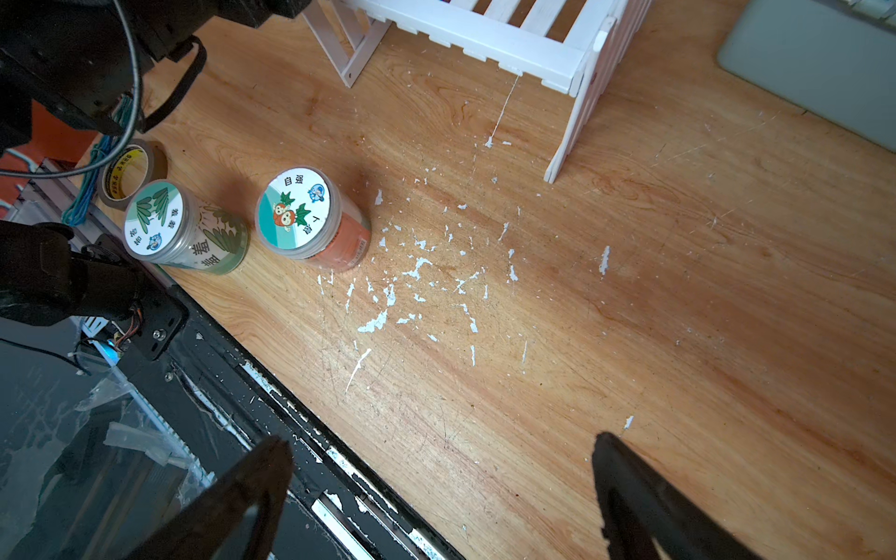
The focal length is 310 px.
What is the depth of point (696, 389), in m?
0.277
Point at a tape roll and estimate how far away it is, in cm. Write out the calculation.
Pixel: (141, 156)
Opposite edges: (99, 197), (161, 149)
Size in pixels = √((161 − 99)² + (197 − 149)²) = 78 px
Physical size ≈ 10.6 cm
Depth = focal length × physical size / size in pixels = 310 × 10.6 / 78 = 42.1 cm
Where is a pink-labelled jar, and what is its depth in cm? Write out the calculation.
Pixel: (312, 226)
Opposite edges: (283, 254), (341, 193)
Size in pixels = √((341 − 283)² + (254 − 193)²) = 84 px
Physical size ≈ 7.5 cm
Depth = focal length × physical size / size in pixels = 310 × 7.5 / 84 = 27.7 cm
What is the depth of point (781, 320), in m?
0.274
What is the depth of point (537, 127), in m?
0.352
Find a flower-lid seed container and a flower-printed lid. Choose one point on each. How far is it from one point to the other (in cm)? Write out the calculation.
Flower-lid seed container: pixel (178, 232), depth ≈ 31.9 cm
Flower-printed lid: pixel (294, 205), depth ≈ 29.4 cm
Offset across the image ≈ 13.0 cm
Depth offset = 31.9 − 29.4 = 2.5 cm
Total distance = √(offset across the image² + depth offset²) = √(13.0² + 2.5²) = 13.2 cm
